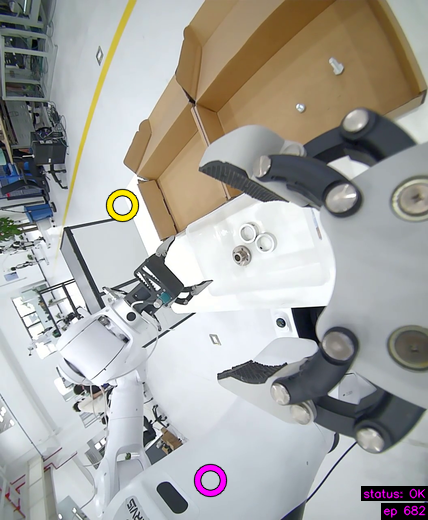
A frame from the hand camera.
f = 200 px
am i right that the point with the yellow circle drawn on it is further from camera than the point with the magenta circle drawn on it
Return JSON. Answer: {"answer": true}
